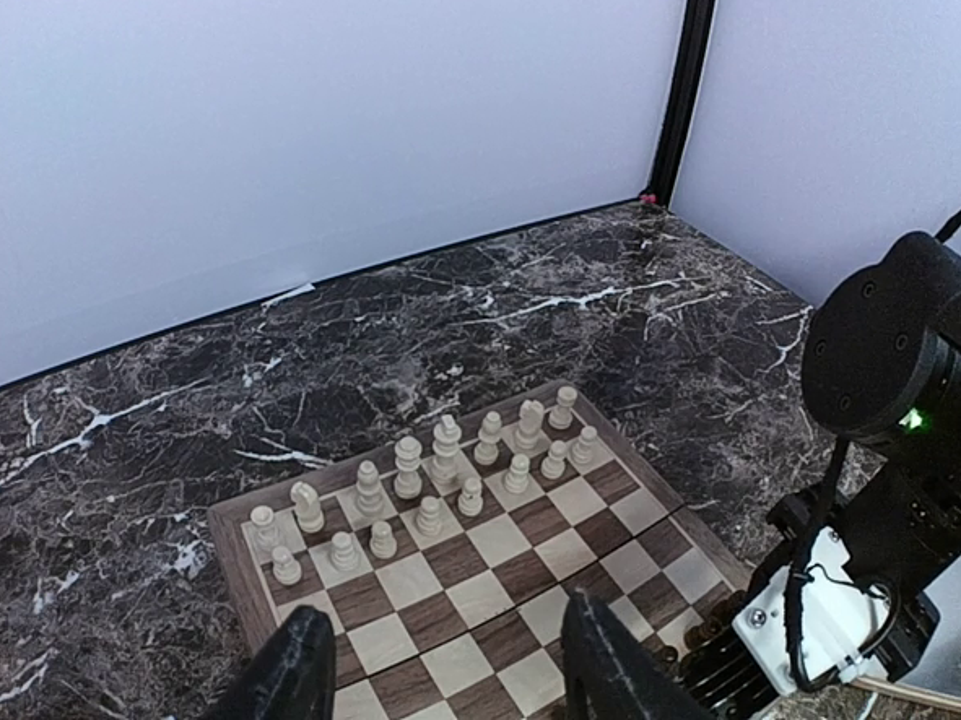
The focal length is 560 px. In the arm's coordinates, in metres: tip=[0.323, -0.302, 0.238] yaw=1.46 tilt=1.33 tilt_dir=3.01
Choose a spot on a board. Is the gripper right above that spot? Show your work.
Board: at (223, 533)
Where the gripper would land: below the image
Error right in the image ~ -0.124 m
Error up in the image ~ 0.133 m
Image right, in the arm's axes = (cos(yaw), sin(yaw)) = (cos(1.46), sin(1.46)) = (0.111, 0.994)
Image up, in the arm's axes = (-sin(yaw), cos(yaw)) = (-0.994, 0.111)
Move = error right * image right + error up * image up = -0.124 * (0.111, 0.994) + 0.133 * (-0.994, 0.111) = (-0.146, -0.108) m
New position = tip + move = (0.323, -0.302) + (-0.146, -0.108) = (0.177, -0.410) m
Length of the move = sqrt((-0.146)**2 + (-0.108)**2) = 0.182 m
Lined up (within 0.02 m)? 0.182 >= 0.02, so no
